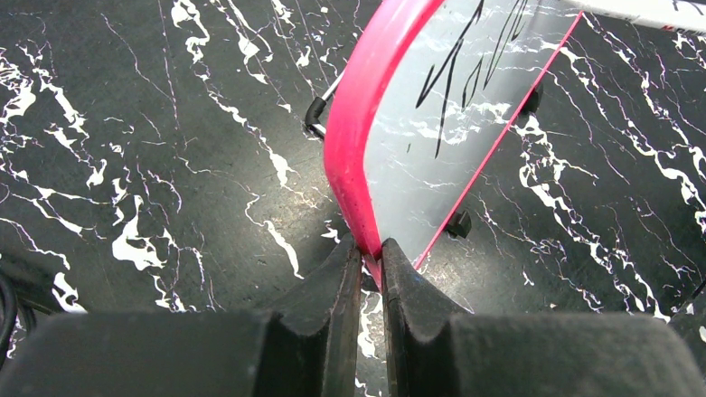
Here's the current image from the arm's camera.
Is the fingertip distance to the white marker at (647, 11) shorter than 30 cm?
Yes
